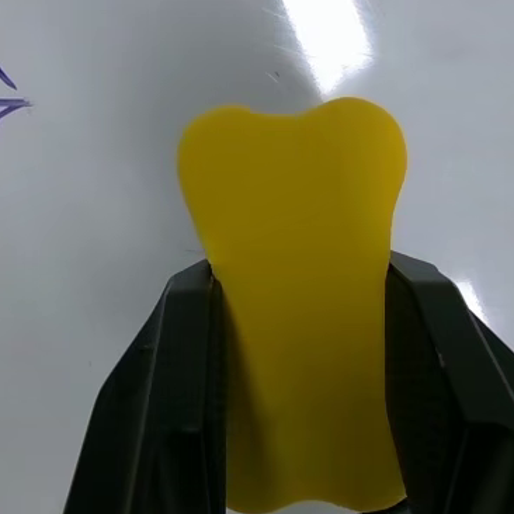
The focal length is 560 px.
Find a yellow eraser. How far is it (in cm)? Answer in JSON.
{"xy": [288, 194], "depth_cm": 8.6}
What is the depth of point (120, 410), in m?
0.065
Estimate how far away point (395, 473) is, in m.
0.083
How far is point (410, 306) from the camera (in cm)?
7.5
